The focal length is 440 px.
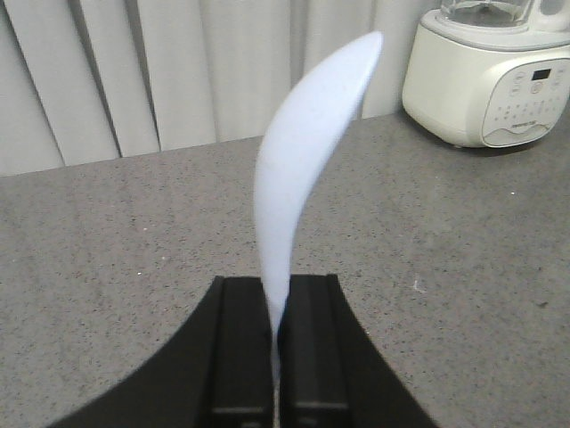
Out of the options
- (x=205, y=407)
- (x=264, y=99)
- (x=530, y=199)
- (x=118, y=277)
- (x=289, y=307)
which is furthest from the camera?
(x=264, y=99)

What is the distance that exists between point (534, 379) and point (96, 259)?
1.533 ft

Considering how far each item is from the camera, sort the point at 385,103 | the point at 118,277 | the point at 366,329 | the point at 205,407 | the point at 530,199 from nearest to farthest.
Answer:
the point at 205,407
the point at 366,329
the point at 118,277
the point at 530,199
the point at 385,103

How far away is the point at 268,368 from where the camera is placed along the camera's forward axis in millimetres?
82

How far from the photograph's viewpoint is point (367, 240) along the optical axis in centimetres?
54.2

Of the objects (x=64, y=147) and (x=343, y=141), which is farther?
(x=343, y=141)

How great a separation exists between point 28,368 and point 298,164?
418mm

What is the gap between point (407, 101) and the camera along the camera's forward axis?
2.448ft

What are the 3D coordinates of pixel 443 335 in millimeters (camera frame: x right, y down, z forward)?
(166, 136, 435)

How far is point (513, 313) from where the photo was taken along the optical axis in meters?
0.455

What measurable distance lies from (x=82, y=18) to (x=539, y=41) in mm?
608

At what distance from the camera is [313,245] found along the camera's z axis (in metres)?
0.536

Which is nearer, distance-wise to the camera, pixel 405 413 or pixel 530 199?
pixel 405 413

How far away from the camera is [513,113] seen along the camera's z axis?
63.6cm

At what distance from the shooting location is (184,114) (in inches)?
27.01

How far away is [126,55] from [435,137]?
49.6 cm

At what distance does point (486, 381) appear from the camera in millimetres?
398

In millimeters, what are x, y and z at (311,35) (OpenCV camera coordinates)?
(58, -246, 674)

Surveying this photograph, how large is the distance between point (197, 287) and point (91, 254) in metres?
0.142

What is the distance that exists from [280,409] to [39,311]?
460mm

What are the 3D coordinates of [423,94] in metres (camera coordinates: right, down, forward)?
(0.238, -0.162, 0.702)

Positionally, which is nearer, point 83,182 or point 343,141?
point 83,182

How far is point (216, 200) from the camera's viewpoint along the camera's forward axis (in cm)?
61.0
